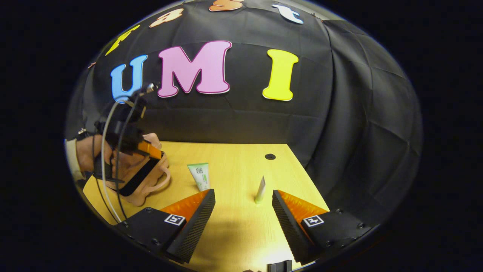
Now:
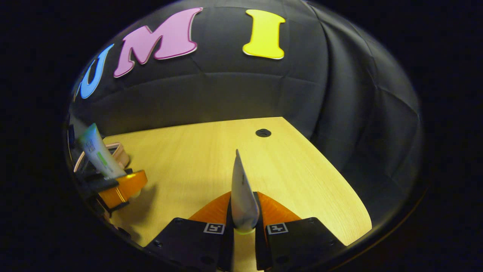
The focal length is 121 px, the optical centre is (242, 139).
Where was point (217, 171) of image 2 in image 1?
[237, 178]
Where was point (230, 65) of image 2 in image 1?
[252, 105]
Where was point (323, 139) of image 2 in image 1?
[318, 164]
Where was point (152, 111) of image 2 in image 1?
[189, 129]
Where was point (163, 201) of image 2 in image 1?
hidden
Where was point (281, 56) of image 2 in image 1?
[290, 98]
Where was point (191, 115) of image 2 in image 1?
[219, 137]
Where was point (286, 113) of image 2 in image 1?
[289, 142]
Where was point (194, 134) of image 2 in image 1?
[221, 152]
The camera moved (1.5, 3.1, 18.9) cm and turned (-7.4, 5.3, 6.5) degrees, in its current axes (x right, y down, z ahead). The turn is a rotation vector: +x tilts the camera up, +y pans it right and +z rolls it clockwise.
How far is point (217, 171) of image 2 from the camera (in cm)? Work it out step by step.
Match in image 1: (237, 178)
Lens distortion: too large to triangulate
Depth by eye ≈ 27.0 cm
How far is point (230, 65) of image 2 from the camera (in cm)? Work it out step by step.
Match in image 1: (252, 105)
Lens distortion: too large to triangulate
Depth by eye ≈ 34.7 cm
